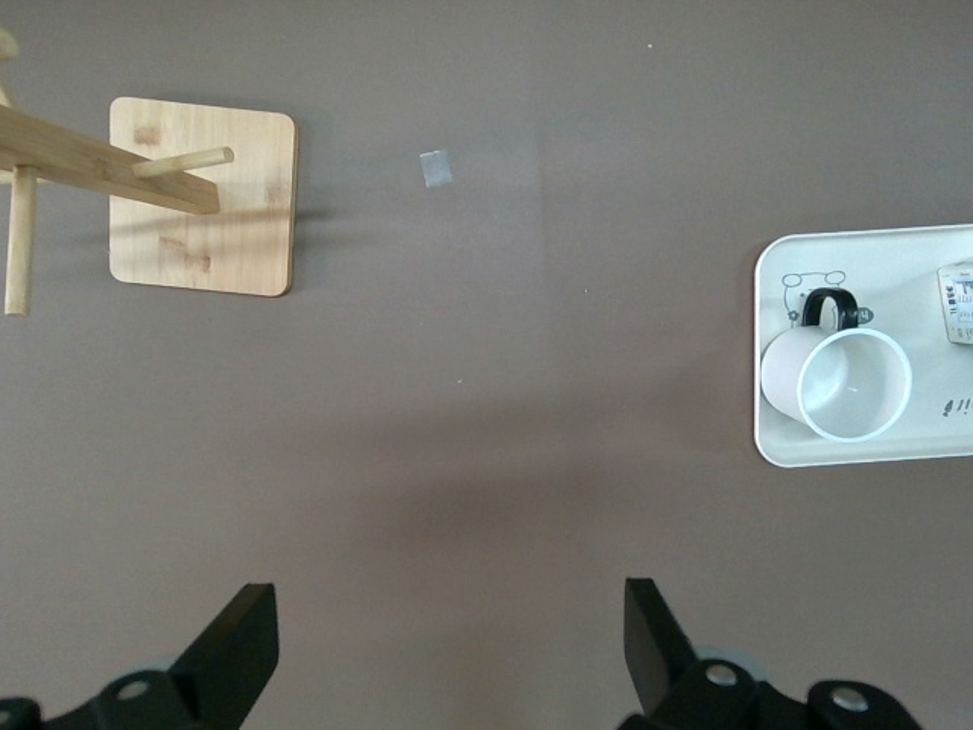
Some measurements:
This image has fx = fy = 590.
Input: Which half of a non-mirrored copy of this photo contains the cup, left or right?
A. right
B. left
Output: A.
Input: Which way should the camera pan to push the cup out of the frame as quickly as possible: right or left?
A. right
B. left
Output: B.
